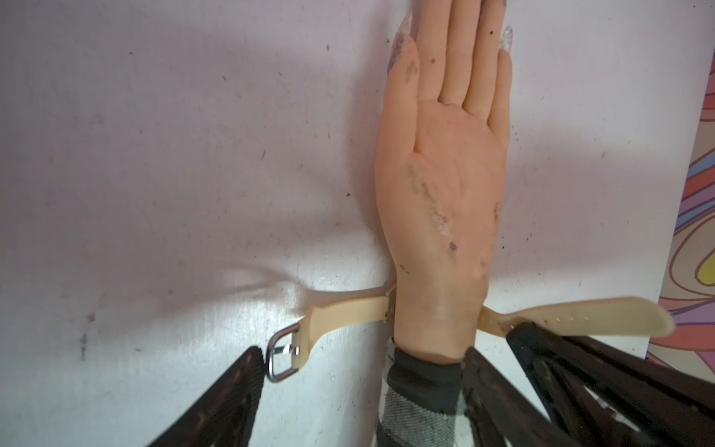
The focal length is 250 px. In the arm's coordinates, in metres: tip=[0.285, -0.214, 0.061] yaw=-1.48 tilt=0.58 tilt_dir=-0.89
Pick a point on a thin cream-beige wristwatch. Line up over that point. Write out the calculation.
Thin cream-beige wristwatch: at (348, 311)
Spot straight below the gripper: (316, 308)
Error right in the image ≈ 0.019 m
Error up in the image ≈ -0.007 m
Image right, in the arm's axes = (cos(yaw), sin(yaw)) = (cos(-1.48), sin(-1.48)) = (0.091, -0.996)
Image up, in the arm's axes = (-sin(yaw), cos(yaw)) = (0.996, 0.091)
Move = error right × image right + error up × image up = 0.019 × (0.091, -0.996) + (-0.007) × (0.996, 0.091) = (-0.005, -0.020) m
Goal = tip + move = (0.285, -0.214) + (-0.005, -0.020) = (0.280, -0.234) m
Distance to move = √((-0.005)² + (-0.020)²) = 0.021 m
Lined up before the move (within 0.02 m)? 0.021 ≥ 0.02, so no
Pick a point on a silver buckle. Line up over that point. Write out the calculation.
Silver buckle: at (284, 358)
Spot straight below the gripper: (316, 308)
Error right in the image ≈ -0.017 m
Error up in the image ≈ -0.024 m
Image right, in the arm's axes = (cos(yaw), sin(yaw)) = (cos(-1.48), sin(-1.48)) = (0.091, -0.996)
Image up, in the arm's axes = (-sin(yaw), cos(yaw)) = (0.996, 0.091)
Move = error right × image right + error up × image up = -0.017 × (0.091, -0.996) + (-0.024) × (0.996, 0.091) = (-0.025, 0.015) m
Goal = tip + move = (0.285, -0.214) + (-0.025, 0.015) = (0.260, -0.199) m
Distance to move = √((-0.025)² + 0.015²) = 0.029 m
Lined up before the move (within 0.02 m)? 0.029 ≥ 0.02, so no
